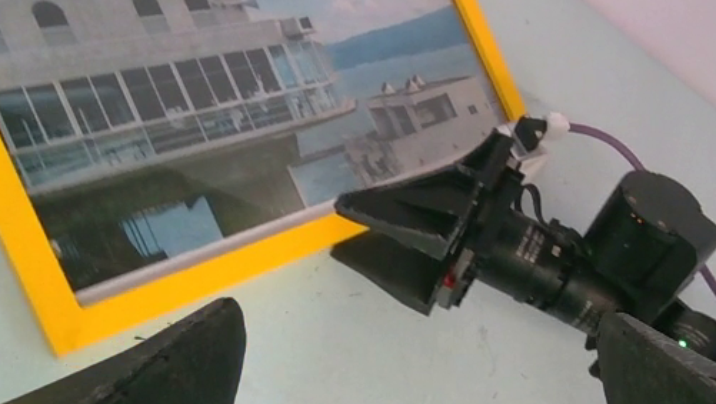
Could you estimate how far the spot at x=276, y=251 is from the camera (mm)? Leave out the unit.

432

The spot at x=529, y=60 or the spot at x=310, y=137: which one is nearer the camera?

spot at x=310, y=137

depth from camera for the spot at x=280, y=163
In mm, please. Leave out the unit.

458

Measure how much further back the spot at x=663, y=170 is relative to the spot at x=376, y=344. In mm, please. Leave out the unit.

251

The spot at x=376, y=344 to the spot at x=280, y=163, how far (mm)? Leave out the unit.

150

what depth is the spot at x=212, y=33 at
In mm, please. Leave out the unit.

463

